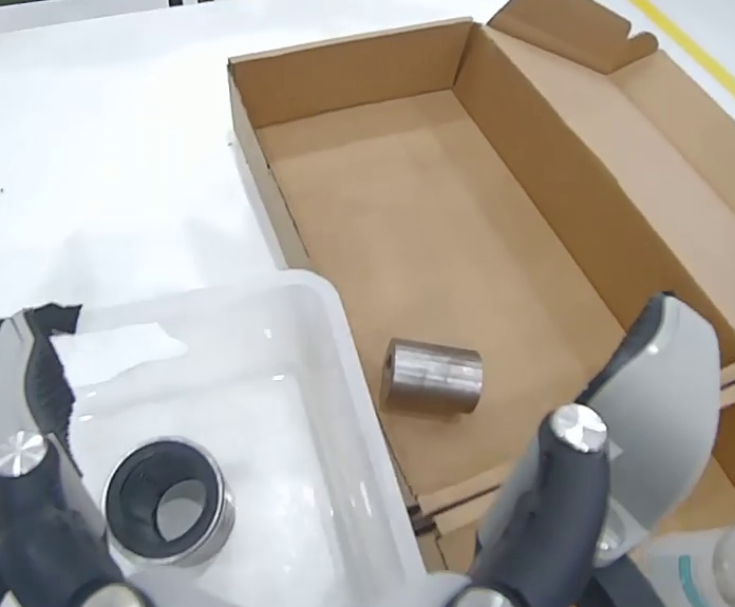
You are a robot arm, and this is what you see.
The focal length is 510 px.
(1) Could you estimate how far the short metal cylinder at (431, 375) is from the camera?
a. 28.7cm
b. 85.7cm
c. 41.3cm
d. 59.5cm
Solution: a
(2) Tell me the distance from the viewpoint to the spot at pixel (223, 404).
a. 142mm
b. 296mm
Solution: b
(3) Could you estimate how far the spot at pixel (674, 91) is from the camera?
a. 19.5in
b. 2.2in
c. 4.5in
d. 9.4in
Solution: a
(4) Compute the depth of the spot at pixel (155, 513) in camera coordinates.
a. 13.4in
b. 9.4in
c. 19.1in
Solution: b
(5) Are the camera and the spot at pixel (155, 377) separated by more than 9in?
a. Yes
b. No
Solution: a
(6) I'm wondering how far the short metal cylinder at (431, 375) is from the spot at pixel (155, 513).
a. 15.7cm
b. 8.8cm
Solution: a
